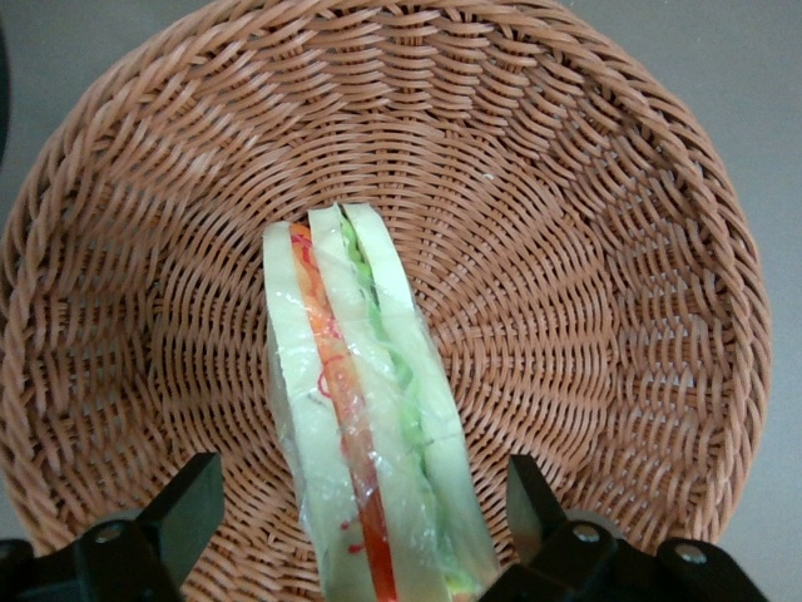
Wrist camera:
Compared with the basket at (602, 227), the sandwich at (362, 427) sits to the left in the photo.
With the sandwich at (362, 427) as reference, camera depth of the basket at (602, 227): farther.
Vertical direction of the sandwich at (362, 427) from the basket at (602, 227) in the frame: down
